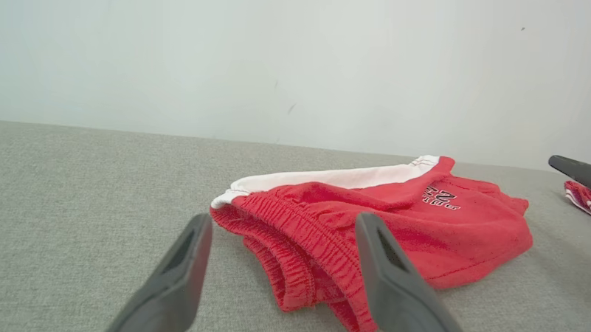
From the camera's viewpoint, the closer of the garment near (434, 236) and pixel (333, 84) is the garment near (434, 236).
The image puts pixel (479, 55) at a depth of 23.9 in.
Pixel (575, 116) and the garment near (434, 236) are 26.7 in apart.
The camera is separated from pixel (234, 98) by 21.2 in.
